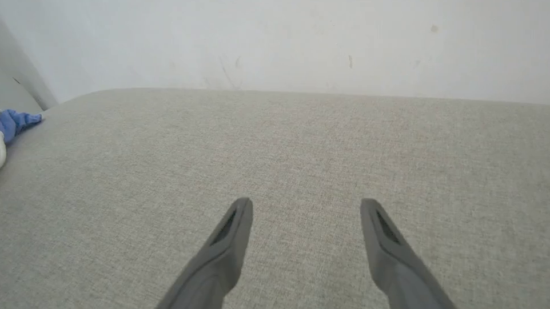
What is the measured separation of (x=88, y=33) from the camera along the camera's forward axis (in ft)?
2.409

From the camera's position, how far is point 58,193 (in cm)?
25.6

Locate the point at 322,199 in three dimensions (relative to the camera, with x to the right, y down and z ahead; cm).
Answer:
(3.2, 3.0, 18.4)

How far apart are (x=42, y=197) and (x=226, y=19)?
411 mm

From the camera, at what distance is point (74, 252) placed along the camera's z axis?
0.193 metres

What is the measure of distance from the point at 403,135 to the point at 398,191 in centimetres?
7.7

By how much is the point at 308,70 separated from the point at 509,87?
1.043 feet

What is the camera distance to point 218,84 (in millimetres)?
639

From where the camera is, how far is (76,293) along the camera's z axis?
0.167 meters

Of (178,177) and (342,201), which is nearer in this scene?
(342,201)

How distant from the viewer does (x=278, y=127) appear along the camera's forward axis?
0.926ft

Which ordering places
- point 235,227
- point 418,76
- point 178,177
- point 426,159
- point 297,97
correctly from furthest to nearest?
point 418,76
point 297,97
point 178,177
point 426,159
point 235,227

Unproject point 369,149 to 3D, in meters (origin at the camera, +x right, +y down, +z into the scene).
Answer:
(0.076, -0.004, 0.222)

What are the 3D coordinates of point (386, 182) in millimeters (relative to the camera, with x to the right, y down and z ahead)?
(76, 19, 185)

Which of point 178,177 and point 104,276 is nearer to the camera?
point 104,276

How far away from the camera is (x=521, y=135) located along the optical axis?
8.19 inches

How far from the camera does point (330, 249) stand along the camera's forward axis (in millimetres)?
151

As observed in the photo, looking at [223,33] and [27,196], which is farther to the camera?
[223,33]

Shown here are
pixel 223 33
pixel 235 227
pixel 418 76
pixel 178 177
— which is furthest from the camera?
pixel 223 33

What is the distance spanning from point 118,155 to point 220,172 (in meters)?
0.126

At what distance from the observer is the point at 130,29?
2.174 feet

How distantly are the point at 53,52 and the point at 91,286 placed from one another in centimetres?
91.7
